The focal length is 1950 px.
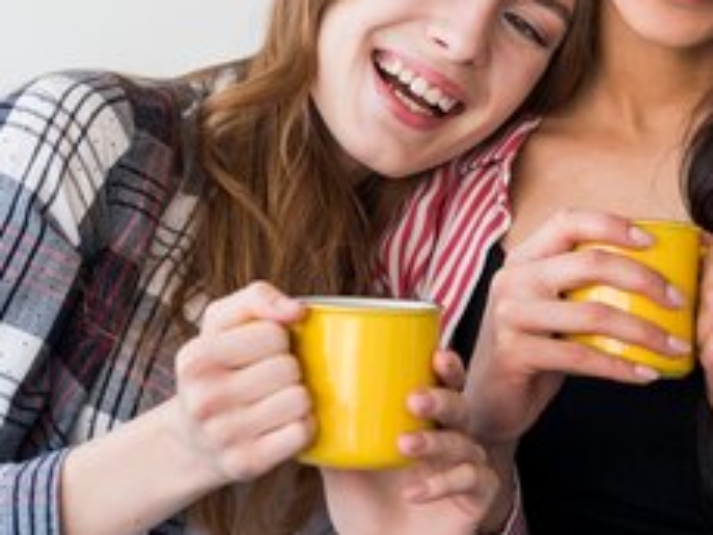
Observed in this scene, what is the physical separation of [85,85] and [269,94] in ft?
0.45

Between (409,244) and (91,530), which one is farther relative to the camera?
(409,244)

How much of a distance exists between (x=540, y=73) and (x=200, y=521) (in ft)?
1.32

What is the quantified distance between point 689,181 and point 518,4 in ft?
0.66

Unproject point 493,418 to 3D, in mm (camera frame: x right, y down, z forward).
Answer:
(91, 101, 1303)

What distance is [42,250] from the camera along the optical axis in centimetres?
124

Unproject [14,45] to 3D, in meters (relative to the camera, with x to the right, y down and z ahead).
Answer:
(-0.34, -0.22, 1.91)

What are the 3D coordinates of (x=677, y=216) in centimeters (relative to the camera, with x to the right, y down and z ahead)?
(24, -4, 147)

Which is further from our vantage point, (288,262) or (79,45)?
(79,45)

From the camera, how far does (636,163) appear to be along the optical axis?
1.50 m

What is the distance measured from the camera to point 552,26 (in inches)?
54.4

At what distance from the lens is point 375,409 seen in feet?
3.45

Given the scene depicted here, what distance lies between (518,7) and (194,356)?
1.39 ft

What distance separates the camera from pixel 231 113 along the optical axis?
135cm

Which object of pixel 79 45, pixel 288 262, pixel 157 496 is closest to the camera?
pixel 157 496

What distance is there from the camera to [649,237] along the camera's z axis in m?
1.14

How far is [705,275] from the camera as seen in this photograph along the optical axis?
123 cm

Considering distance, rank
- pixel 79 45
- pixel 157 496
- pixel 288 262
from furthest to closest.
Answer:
1. pixel 79 45
2. pixel 288 262
3. pixel 157 496

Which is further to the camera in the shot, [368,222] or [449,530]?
[368,222]

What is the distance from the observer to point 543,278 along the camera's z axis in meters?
1.16

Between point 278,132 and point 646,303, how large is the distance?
345 millimetres

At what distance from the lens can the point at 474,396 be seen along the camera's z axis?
1.31m

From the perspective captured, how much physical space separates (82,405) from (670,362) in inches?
15.6
